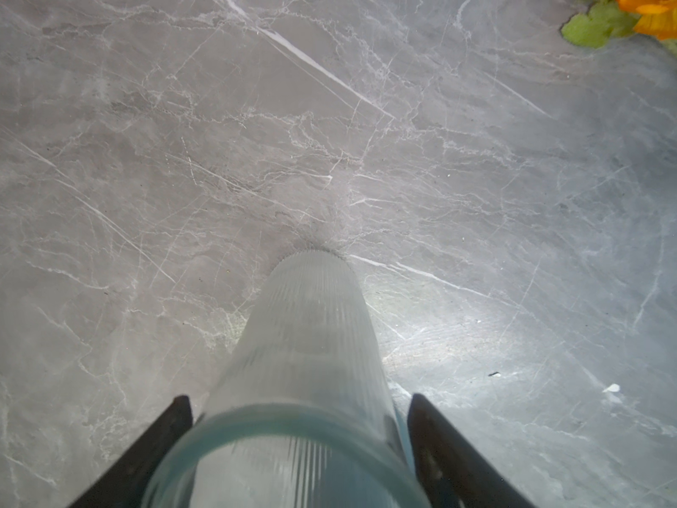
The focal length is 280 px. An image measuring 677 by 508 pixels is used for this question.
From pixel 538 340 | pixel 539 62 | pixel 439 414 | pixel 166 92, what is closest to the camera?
pixel 439 414

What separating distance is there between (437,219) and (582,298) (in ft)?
0.46

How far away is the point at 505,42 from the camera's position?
9.73 inches

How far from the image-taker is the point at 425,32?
0.24m

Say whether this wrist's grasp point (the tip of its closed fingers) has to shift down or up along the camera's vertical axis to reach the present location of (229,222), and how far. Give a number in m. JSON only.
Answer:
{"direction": "up", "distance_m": 0.076}

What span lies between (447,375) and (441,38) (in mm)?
270

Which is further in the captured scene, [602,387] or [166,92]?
[602,387]

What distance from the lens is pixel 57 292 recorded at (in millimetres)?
242

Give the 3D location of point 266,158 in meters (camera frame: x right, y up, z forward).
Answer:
(-0.065, 0.079, 0.243)

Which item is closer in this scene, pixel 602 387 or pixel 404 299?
pixel 404 299

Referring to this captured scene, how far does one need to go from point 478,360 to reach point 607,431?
5.03 inches

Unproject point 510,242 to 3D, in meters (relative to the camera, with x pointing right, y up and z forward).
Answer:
(0.144, 0.010, 0.265)

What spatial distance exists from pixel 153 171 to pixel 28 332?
200mm

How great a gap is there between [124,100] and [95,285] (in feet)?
0.53

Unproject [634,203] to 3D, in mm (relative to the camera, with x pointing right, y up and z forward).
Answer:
(239, 39, 269)

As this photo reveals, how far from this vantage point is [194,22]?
0.23 metres

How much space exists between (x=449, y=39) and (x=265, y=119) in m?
0.16

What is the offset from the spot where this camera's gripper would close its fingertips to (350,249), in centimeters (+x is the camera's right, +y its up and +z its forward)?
(2.2, 5.3, 16.3)

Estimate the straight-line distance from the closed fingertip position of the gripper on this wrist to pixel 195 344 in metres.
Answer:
0.21

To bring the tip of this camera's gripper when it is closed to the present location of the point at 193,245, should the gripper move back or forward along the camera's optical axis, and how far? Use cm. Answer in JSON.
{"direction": "forward", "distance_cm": 15.2}

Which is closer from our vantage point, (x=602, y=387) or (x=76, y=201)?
(x=76, y=201)

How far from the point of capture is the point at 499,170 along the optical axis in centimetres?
25.8

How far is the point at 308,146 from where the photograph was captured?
24.4 cm

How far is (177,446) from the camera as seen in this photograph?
7.4cm

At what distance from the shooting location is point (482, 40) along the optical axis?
9.67 inches

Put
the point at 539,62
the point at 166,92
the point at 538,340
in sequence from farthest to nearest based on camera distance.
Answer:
the point at 538,340 → the point at 539,62 → the point at 166,92

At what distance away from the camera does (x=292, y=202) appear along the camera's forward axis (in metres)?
0.25
